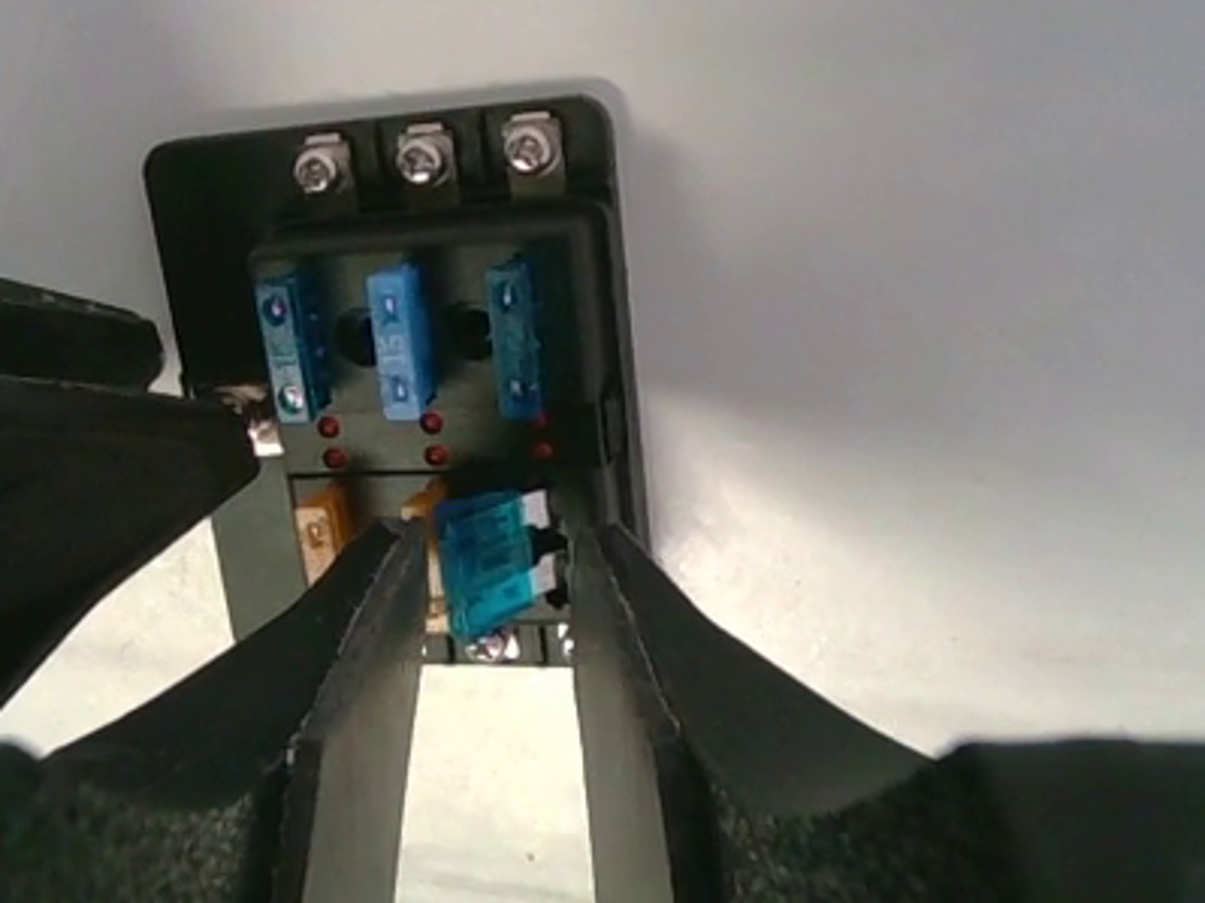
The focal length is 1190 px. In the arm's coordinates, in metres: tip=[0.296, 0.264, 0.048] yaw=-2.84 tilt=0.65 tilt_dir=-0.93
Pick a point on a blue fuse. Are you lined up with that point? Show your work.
Blue fuse: pixel (400, 318)
Where the gripper would land, going straight down: (487, 531)
Offset right in the picture ≈ -0.010 m
Offset up in the picture ≈ 0.027 m
Picture right, in the arm's axes = (cos(yaw), sin(yaw)) = (cos(-2.84), sin(-2.84)) = (-0.955, -0.297)
Picture up, in the arm's axes = (-sin(yaw), cos(yaw)) = (0.297, -0.955)
Move = offset right * picture right + offset up * picture up = -0.010 * (-0.955, -0.297) + 0.027 * (0.297, -0.955) = (0.018, -0.023) m
Target = tip + move = (0.296, 0.264) + (0.018, -0.023) = (0.314, 0.241) m
Distance to move = sqrt(0.018^2 + (-0.023)^2) = 0.029 m
Lined up (within 0.02 m)? 0.029 >= 0.02, so no
